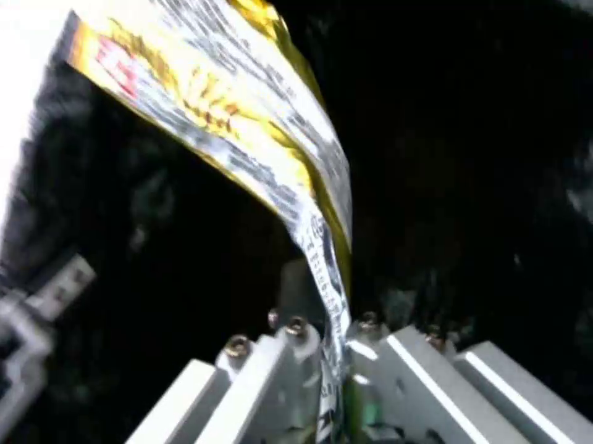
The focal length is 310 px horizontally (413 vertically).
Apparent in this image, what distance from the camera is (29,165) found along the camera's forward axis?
0.157 metres

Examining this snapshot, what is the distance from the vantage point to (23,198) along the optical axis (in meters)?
0.153

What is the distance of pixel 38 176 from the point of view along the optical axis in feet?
0.523

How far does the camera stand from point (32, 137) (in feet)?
0.521

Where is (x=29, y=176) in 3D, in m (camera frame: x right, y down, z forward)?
(-0.139, -0.017, 0.157)

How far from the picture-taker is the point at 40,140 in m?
0.161

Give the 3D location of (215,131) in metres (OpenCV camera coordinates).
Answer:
(-0.029, -0.024, 0.110)

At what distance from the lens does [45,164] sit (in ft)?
0.529

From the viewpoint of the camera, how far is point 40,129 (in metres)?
0.161

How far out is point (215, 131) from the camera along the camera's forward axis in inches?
4.35

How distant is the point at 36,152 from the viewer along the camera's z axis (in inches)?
6.28
